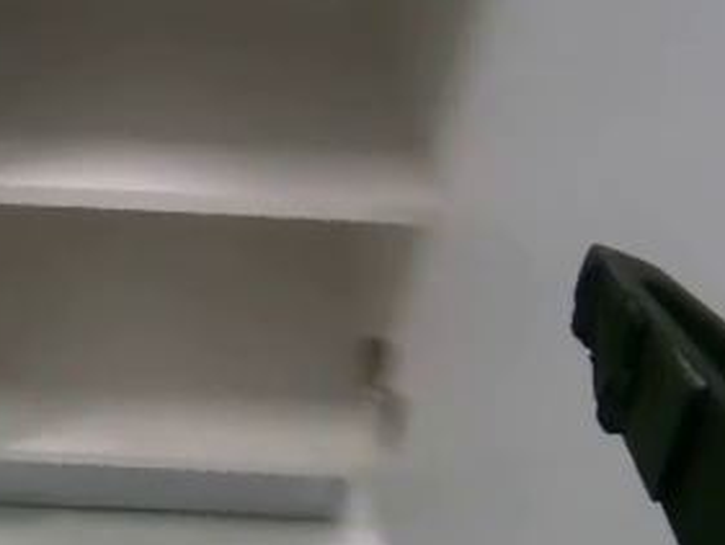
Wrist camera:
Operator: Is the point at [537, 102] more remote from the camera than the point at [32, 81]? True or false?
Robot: False.
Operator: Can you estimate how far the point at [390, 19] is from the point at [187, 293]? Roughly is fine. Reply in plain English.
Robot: About 345 mm.
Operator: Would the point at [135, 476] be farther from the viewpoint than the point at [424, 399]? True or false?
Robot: True.
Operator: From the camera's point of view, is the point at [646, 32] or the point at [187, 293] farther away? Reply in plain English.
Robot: The point at [187, 293].
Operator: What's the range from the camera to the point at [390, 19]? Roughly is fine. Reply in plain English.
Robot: It's about 756 mm away.
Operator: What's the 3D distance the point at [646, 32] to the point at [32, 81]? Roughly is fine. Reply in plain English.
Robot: I'd say 500 mm.
